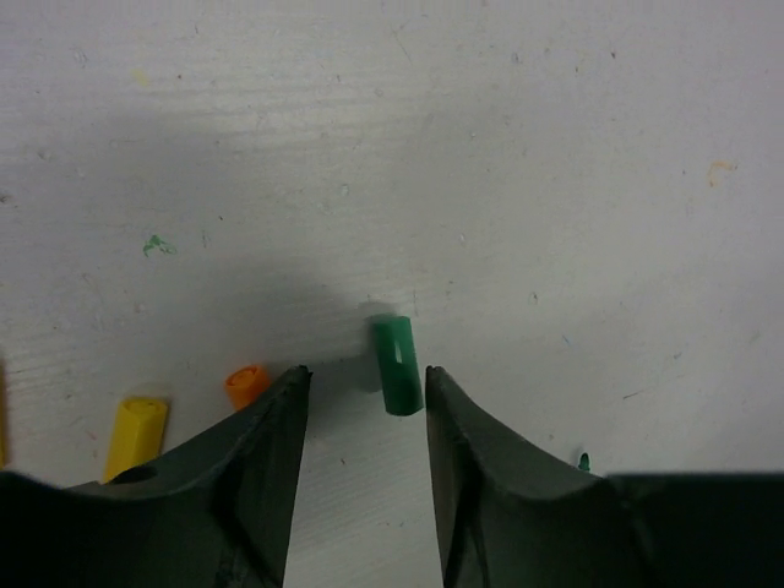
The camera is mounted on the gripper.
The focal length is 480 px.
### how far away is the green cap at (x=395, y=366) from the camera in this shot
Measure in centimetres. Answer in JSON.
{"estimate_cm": 15.4}

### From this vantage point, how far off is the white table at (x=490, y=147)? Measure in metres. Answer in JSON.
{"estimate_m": 0.160}

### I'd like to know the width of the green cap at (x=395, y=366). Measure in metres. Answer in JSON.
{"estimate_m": 0.013}

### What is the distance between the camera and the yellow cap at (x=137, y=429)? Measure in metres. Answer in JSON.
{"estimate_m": 0.128}

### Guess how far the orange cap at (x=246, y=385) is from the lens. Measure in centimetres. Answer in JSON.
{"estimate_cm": 13.9}

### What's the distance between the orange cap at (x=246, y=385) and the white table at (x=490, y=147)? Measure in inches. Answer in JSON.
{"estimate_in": 4.3}

